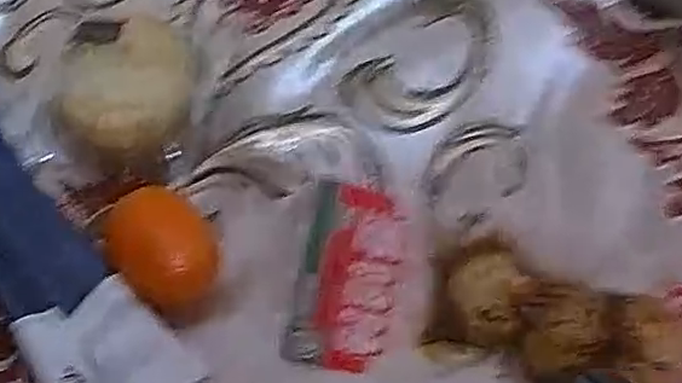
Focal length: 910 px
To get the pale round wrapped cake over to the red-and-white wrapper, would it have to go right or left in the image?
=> Right.
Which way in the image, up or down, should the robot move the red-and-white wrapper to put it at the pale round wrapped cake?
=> Up.
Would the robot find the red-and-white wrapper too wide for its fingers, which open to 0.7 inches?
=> Yes.
